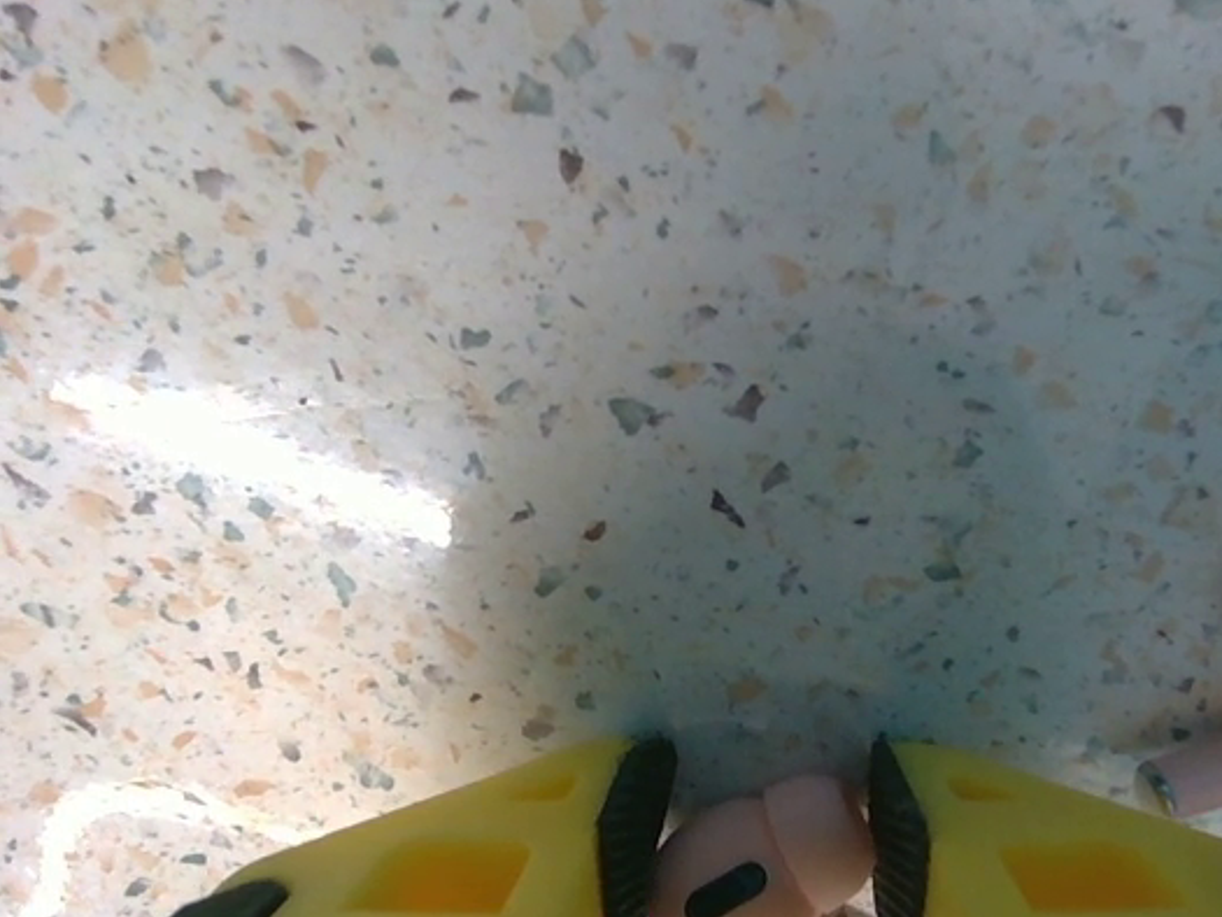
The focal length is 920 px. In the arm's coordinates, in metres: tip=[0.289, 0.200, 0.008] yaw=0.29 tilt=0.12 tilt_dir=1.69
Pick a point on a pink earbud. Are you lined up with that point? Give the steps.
Pink earbud: pixel (748, 885)
Spot straight below the gripper: (759, 785)
Gap right in the picture ≈ -0.001 m
Gap up in the picture ≈ -0.004 m
Picture right, in the arm's axes = (cos(yaw), sin(yaw)) = (cos(0.29), sin(0.29)) = (0.958, 0.286)
Picture up, in the arm's axes = (-sin(yaw), cos(yaw)) = (-0.286, 0.958)
Move = gap right · picture right + gap up · picture up = -0.001 · (0.958, 0.286) + (-0.004) · (-0.286, 0.958) = (0.000, -0.004) m
Target = tip + move = (0.289, 0.200) + (0.000, -0.004) = (0.289, 0.196) m
Length of the move = √(0.000² + (-0.004)²) = 0.004 m
Lined up (within 0.02 m)? 0.004 < 0.02, so yes
